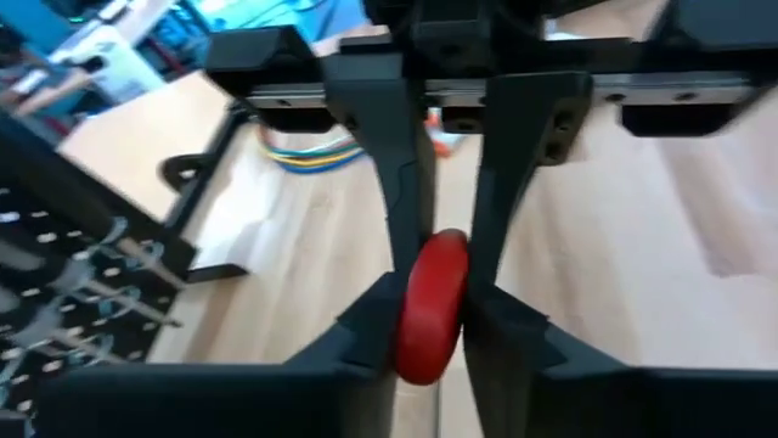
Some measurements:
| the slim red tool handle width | 12 mm. |
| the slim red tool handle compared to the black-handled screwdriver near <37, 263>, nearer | The slim red tool handle. |
